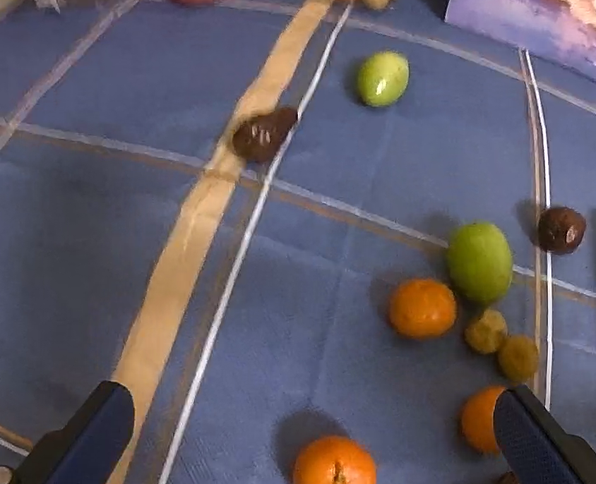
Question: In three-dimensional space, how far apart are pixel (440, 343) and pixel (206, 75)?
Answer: 267 millimetres

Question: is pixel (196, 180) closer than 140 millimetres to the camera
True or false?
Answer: False

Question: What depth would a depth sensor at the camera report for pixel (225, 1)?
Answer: 400 millimetres

